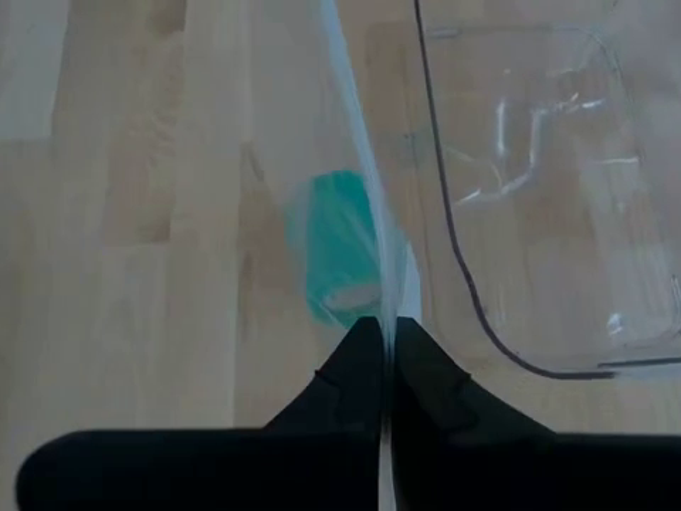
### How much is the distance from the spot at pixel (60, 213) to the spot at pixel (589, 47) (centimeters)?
37.3 cm.

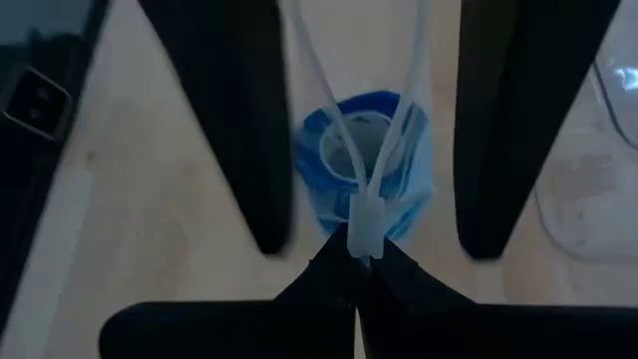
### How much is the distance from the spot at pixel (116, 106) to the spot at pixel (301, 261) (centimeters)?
20.5 cm.

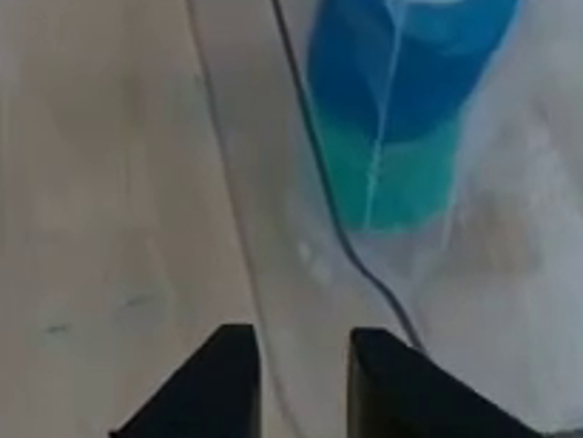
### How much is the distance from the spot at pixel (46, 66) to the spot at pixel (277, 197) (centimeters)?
9.5 cm.

